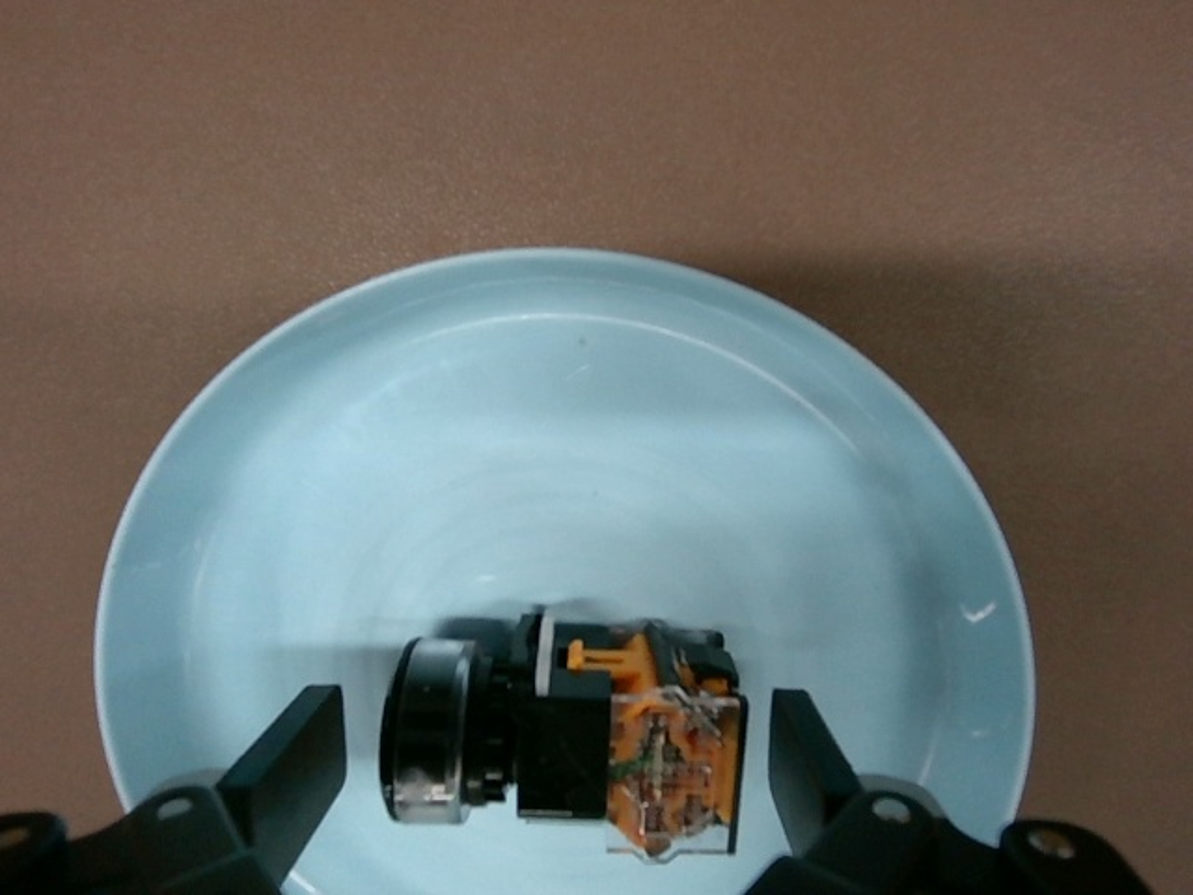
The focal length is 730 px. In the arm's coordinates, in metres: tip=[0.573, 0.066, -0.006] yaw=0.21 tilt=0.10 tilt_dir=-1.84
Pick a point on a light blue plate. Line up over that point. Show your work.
Light blue plate: pixel (560, 413)
Going straight down, the gripper lands at: (557, 728)
Gap right in the image ~ 0.003 m
Gap up in the image ~ 0.073 m
Image right, in the arm's axes = (cos(yaw), sin(yaw)) = (cos(0.21), sin(0.21)) = (0.978, 0.208)
Image up, in the arm's axes = (-sin(yaw), cos(yaw)) = (-0.208, 0.978)
Move = gap right * image right + gap up * image up = 0.003 * (0.978, 0.208) + 0.073 * (-0.208, 0.978) = (-0.012, 0.072) m
Target = tip + move = (0.573, 0.066) + (-0.012, 0.072) = (0.561, 0.138) m
Distance to move = sqrt((-0.012)**2 + 0.072**2) = 0.073 m
Lined up before the move (within 0.02 m)? 0.073 >= 0.02, so no
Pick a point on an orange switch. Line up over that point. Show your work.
Orange switch: pixel (632, 756)
Going straight down, the gripper lands at: (557, 728)
Gap right in the image ~ 0.017 m
Gap up in the image ~ 0.012 m (measured parallel to the ground, though from here the point appears below the landing spot)
Image right, in the arm's axes = (cos(yaw), sin(yaw)) = (cos(0.21), sin(0.21)) = (0.978, 0.208)
Image up, in the arm's axes = (-sin(yaw), cos(yaw)) = (-0.208, 0.978)
Move = gap right * image right + gap up * image up = 0.017 * (0.978, 0.208) + 0.012 * (-0.208, 0.978) = (0.014, 0.015) m
Target = tip + move = (0.573, 0.066) + (0.014, 0.015) = (0.587, 0.081) m
Distance to move = sqrt(0.014**2 + 0.015**2) = 0.021 m
Lined up before the move (within 0.02 m)? 0.021 >= 0.02, so no
